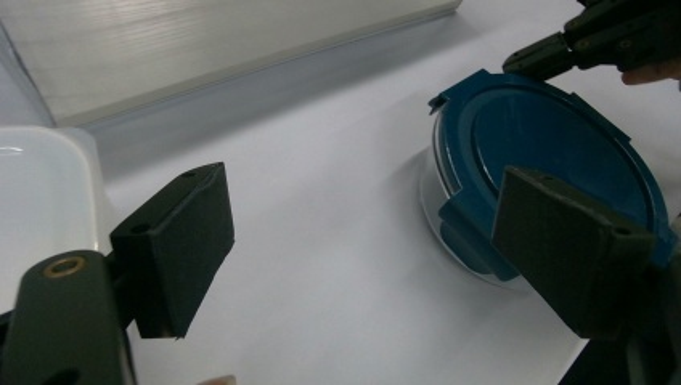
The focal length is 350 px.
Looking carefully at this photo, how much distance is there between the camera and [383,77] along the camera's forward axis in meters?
0.314

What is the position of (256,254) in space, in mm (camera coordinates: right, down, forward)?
(-50, 36, 206)

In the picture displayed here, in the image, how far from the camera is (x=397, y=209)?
0.813ft

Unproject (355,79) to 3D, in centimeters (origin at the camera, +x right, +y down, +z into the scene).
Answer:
(1.3, -9.9, 30.4)

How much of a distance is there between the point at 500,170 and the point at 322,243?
11.3 cm

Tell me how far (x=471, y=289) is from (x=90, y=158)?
22.5 centimetres

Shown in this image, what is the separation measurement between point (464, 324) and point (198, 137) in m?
0.213

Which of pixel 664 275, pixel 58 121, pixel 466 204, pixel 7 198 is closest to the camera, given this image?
pixel 664 275

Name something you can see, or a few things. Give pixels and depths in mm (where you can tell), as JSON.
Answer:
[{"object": "clear container", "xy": [450, 233]}, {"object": "white rounded tray", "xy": [40, 207], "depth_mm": 131}]

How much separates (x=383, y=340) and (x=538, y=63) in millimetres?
212

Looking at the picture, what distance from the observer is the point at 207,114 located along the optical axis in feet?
0.811

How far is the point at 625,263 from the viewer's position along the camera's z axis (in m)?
0.069

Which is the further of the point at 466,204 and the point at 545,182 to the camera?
the point at 466,204

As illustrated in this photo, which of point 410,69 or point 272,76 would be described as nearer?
point 272,76

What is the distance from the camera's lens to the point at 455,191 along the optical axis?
184 millimetres

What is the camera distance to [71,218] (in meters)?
0.132

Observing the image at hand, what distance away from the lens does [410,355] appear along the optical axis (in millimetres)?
200

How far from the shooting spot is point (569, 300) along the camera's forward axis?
7.9 cm
